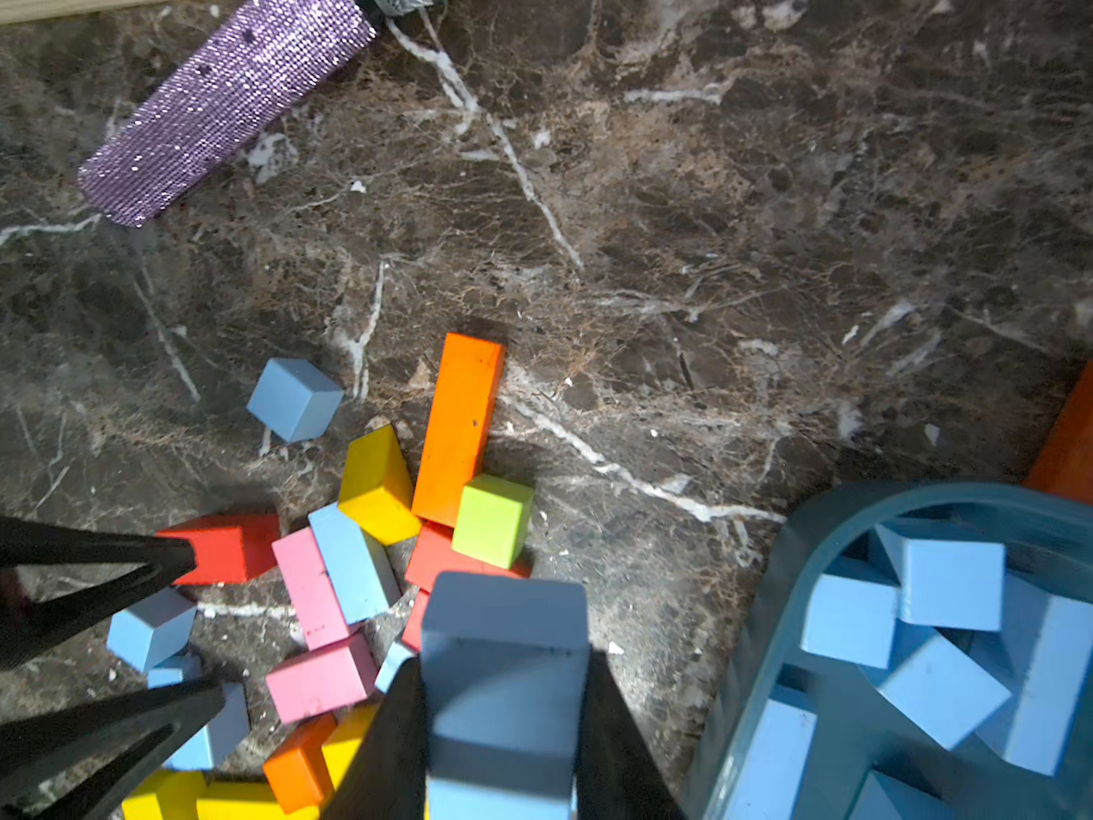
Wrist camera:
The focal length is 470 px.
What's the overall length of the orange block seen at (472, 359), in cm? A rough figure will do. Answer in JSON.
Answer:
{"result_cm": 9}
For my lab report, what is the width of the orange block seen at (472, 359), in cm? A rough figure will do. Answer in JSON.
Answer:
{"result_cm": 3}
